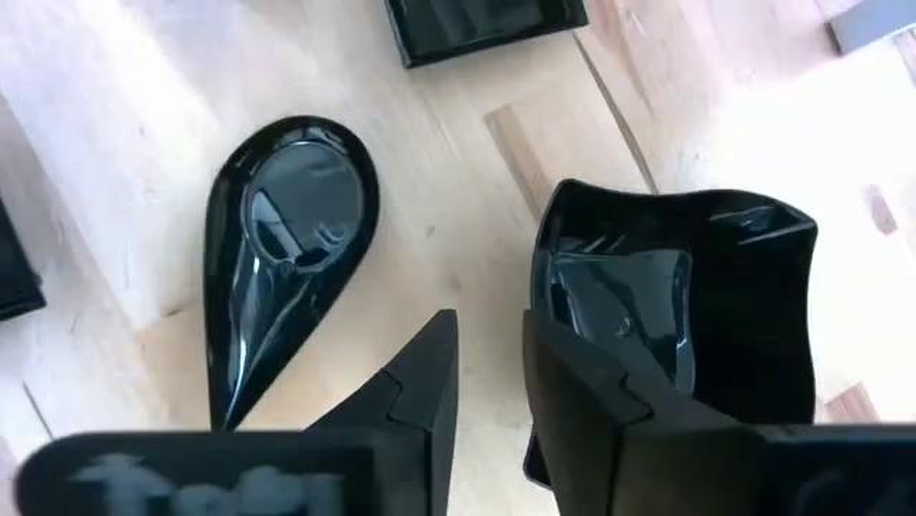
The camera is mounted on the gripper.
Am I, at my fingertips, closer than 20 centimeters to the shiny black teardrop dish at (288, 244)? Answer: yes
